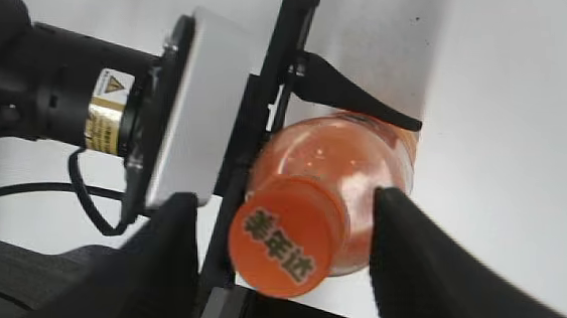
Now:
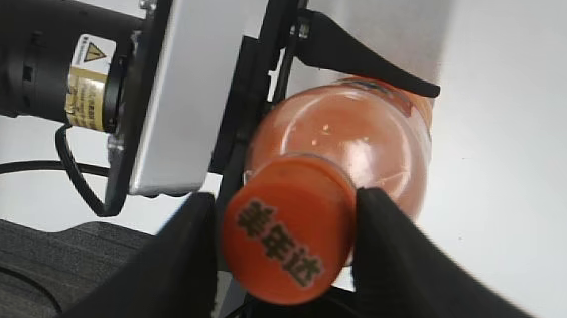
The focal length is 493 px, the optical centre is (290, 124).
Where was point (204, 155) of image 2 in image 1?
[212, 175]
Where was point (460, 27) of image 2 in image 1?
[442, 70]
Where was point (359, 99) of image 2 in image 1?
[349, 129]
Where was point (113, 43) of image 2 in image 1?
[132, 77]
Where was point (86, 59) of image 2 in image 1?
[106, 90]
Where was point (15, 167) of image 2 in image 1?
[22, 189]
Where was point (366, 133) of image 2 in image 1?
[355, 158]
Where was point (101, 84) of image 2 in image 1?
[118, 112]
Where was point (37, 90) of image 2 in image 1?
[60, 116]
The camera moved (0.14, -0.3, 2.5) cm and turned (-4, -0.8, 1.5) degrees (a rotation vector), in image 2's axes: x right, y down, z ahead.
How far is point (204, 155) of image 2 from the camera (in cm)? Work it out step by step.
Match in image 1: (212, 175)
Lens distortion: small
Corrected for the turn = (212, 175) rotated by (4, 0.8, -1.5) degrees = (220, 142)
Disparity in x = 220 − 204 = 16 px
Pixels from centre = 220 − 290 = -70 px
Depth = (focal length × move right − pixels from centre × move ahead) / disparity = (493 × 0.14 − (-70) × 2.5) / 16 = (69.02 − (-175)) / 16 = 244.02 / 16 = 15.3 cm
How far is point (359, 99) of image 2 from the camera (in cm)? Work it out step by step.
Match in image 1: (349, 129)
Lens distortion: small
Corrected for the turn = (349, 129) rotated by (4, 0.8, -1.5) degrees = (356, 93)
Disparity in y = 93 − 99 = -6 px, too small to triangulate
Depth ≈ 15.5 cm
